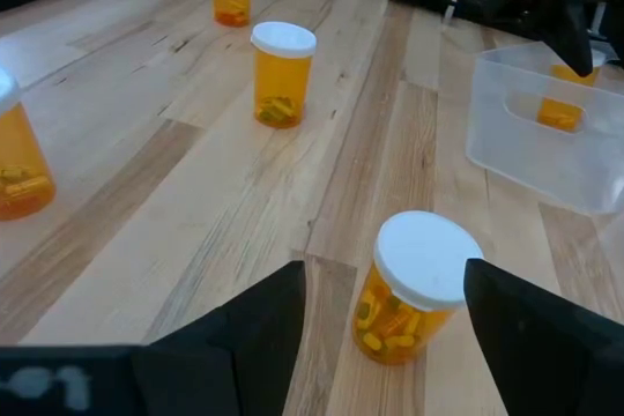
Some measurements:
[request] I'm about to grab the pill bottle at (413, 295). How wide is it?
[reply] Around 3.9 cm.
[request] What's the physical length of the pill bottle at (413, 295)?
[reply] Around 7.7 cm.
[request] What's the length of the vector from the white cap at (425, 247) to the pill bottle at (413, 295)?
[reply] Around 2.3 cm.
